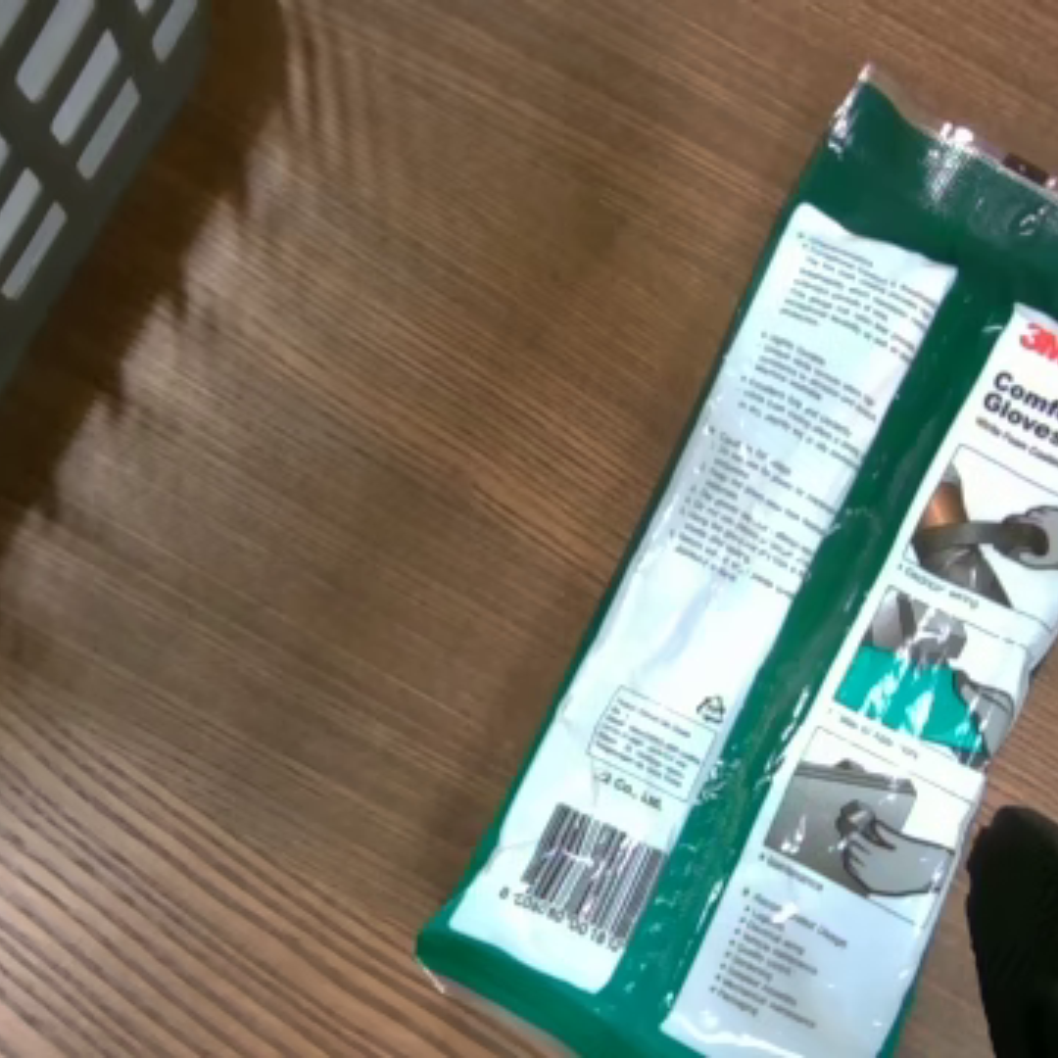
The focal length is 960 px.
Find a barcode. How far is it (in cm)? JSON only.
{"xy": [592, 871], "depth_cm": 26.8}
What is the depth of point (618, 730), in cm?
27.2
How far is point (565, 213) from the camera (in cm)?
29.7
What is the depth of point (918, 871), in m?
0.271
